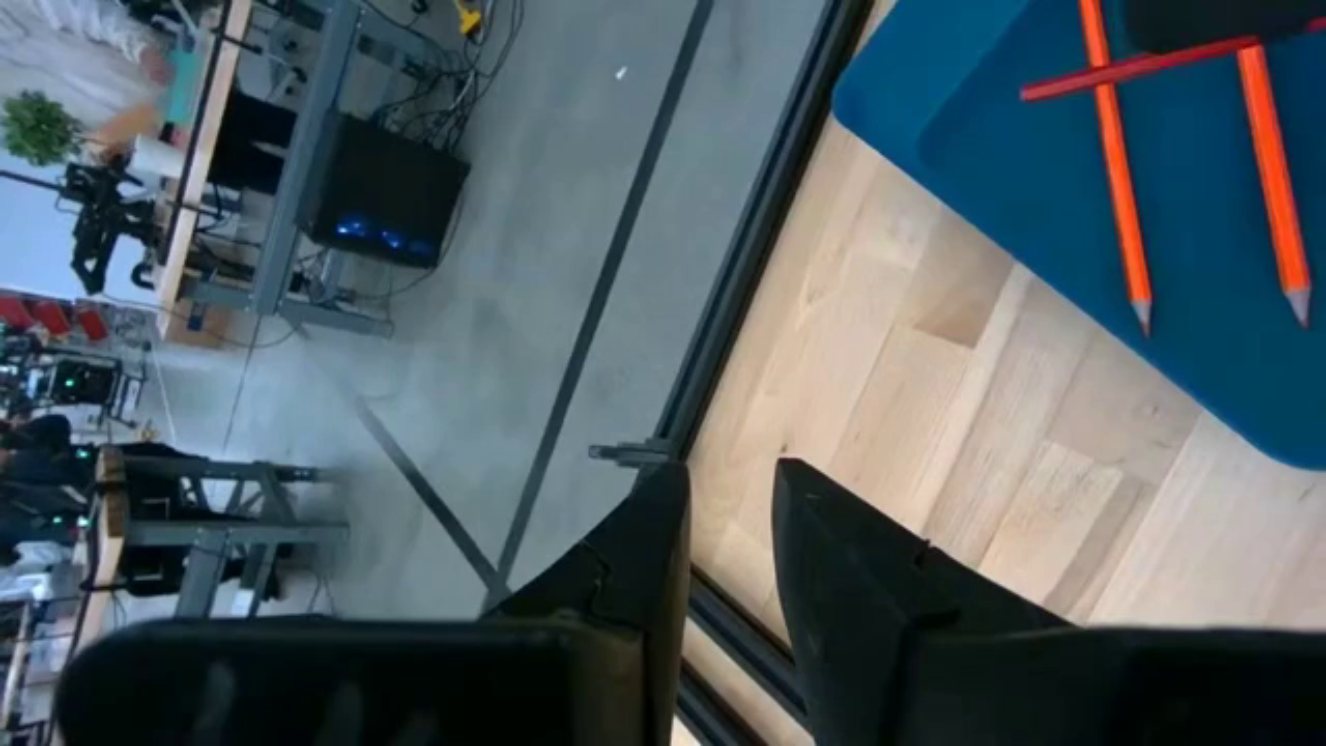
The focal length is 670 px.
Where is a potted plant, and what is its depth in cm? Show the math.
Position in the image: (38, 125)
Edge pixels: (40, 94), (40, 164)
Apparent size = 164 - 94 = 70 px
Physical size ≈ 23.1 cm
Depth = focal length · physical size / apparent size = 670 · 23.1 / 70 = 221.1 cm
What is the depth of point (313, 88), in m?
2.370
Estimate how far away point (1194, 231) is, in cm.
27.6
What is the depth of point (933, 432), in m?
0.342
